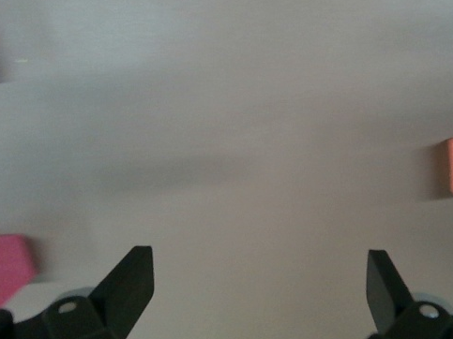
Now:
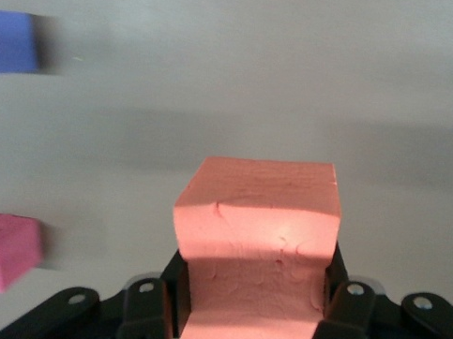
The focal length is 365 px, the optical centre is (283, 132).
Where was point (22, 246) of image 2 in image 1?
[10, 263]
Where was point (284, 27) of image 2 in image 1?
out of view
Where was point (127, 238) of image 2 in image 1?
[113, 235]
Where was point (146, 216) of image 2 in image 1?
[128, 209]
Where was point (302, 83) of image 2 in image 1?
[252, 40]
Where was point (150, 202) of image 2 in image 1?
[128, 194]
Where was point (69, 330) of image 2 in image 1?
on the gripper
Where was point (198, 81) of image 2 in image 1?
[147, 59]
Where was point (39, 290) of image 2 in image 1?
[40, 305]
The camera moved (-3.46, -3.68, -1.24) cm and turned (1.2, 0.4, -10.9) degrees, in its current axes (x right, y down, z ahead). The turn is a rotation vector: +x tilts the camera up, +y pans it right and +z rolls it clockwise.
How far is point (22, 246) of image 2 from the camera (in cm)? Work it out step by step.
In image 1: (10, 263)
Lens distortion: small
Corrected for the turn = (10, 263) rotated by (-1.2, -0.4, 10.9) degrees = (-17, 217)
Shift in x = -17 − 22 = -39 px
Pixels from centre = -17 − 283 = -300 px
Depth = (focal length × move right − pixels from centre × move ahead) ÷ shift = (365 × (-3.46) − (-300) × (-1.24)) ÷ (-39) = (-1262.9 − 372) ÷ (-39) = -1634.9 ÷ (-39) = 41.9 cm
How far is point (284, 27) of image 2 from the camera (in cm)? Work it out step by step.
In image 1: out of view, so can't triangulate
Depth by eye ≈ 35.4 cm
